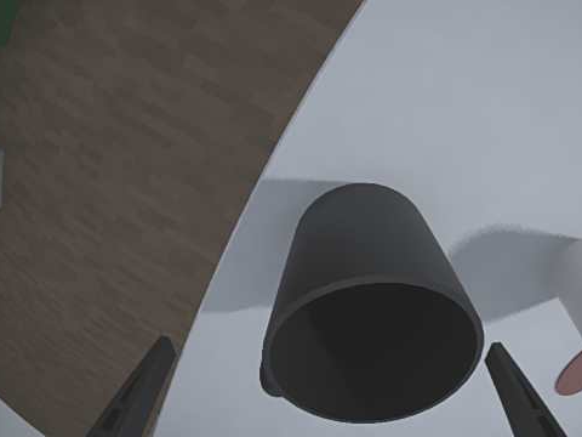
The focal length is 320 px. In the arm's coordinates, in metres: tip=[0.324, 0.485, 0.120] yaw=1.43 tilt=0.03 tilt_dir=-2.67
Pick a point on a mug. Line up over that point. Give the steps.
Mug: at (372, 325)
Going straight down, the gripper lands at: (336, 203)
Gap right in the image: about 0.026 m
Gap up in the image: about -0.073 m
Image right, in the arm's axes = (cos(yaw), sin(yaw)) = (cos(1.43), sin(1.43)) = (0.140, 0.990)
Image up, in the arm's axes = (-sin(yaw), cos(yaw)) = (-0.990, 0.140)
Move = gap right * image right + gap up * image up = 0.026 * (0.140, 0.990) + (-0.073) * (-0.990, 0.140) = (0.076, 0.016) m
New position = tip + move = (0.324, 0.485) + (0.076, 0.016) = (0.400, 0.501) m
Distance to move = sqrt(0.076^2 + 0.016^2) = 0.078 m
Already lined up (within 0.02 m)? 0.078 >= 0.02, so no
